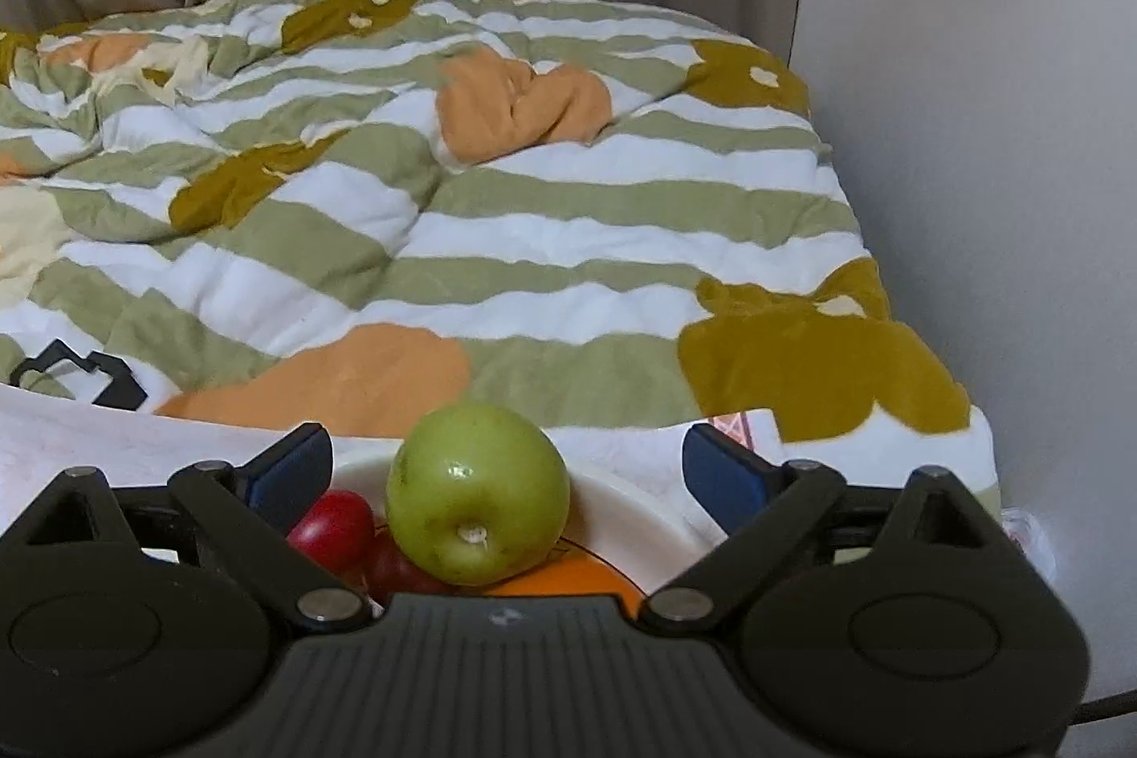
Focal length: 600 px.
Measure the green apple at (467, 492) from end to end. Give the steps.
Real size ~ 5.2 cm
Endpoints: (398, 449), (555, 546)
Apparent size = sqrt((555 - 398)**2 + (546 - 449)**2) = 185 px
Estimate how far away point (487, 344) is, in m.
0.446
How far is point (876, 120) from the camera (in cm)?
75.3
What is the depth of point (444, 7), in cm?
90.5
